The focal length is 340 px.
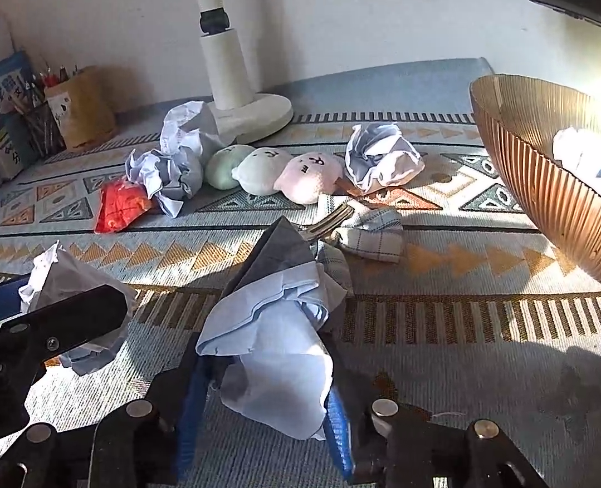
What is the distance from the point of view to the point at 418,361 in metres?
0.149

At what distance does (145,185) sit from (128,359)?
0.139 m

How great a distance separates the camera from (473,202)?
0.236 meters

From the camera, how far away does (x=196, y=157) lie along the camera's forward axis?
265 millimetres

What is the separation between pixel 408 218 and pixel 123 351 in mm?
199

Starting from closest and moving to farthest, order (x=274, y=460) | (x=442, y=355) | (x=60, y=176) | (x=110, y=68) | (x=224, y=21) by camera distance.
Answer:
(x=274, y=460) < (x=442, y=355) < (x=224, y=21) < (x=60, y=176) < (x=110, y=68)

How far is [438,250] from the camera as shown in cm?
20.2

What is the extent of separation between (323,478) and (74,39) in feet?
2.152

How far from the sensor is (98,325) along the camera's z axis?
0.377 ft

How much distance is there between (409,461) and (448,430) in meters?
0.022

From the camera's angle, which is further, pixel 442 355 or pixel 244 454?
pixel 442 355

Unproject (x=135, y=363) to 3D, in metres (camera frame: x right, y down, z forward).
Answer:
(-0.087, 0.064, 0.161)

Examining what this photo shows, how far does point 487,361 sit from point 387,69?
1.289 ft

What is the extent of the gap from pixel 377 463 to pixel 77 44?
0.651m

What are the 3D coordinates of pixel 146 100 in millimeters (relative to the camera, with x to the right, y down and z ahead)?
(-246, -239, 487)

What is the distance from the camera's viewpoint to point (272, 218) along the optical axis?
24.5 cm

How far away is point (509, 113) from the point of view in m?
0.250

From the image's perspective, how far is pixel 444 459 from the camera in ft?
0.217

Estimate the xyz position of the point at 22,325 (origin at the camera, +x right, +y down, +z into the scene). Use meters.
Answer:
(-0.093, 0.027, 0.086)

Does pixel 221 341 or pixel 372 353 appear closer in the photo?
pixel 221 341

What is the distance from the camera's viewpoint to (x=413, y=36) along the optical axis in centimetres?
37.7

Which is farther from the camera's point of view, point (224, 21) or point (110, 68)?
point (110, 68)

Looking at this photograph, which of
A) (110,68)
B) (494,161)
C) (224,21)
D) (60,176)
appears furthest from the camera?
(110,68)
